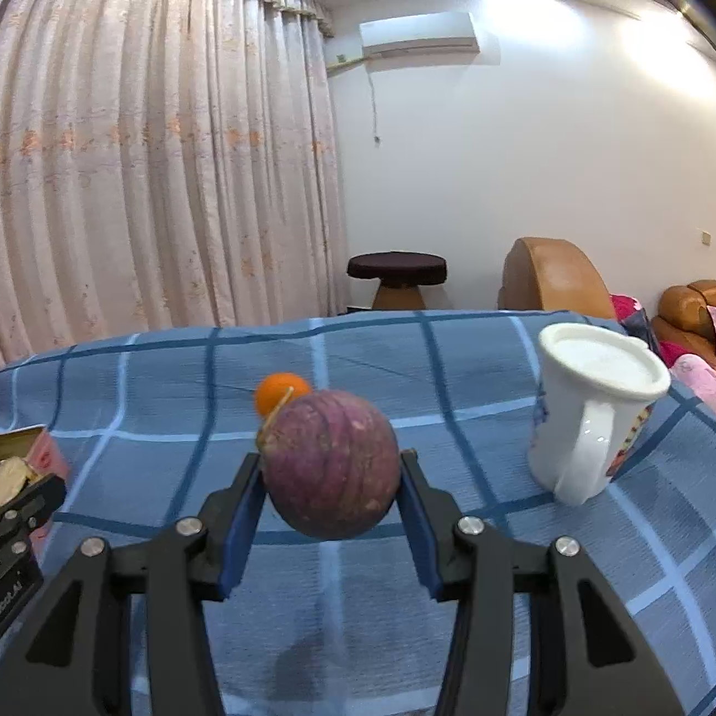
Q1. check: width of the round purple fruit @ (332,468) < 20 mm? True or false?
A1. false

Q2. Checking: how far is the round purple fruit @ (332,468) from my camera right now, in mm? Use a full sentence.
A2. Measured from the camera, the round purple fruit @ (332,468) is 92 mm away.

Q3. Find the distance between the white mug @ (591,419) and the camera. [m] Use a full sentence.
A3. Seen from the camera, the white mug @ (591,419) lies at a depth of 0.136 m.

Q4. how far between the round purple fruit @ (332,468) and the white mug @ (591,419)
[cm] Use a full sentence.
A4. The direct distance between the round purple fruit @ (332,468) and the white mug @ (591,419) works out to 14.5 cm.

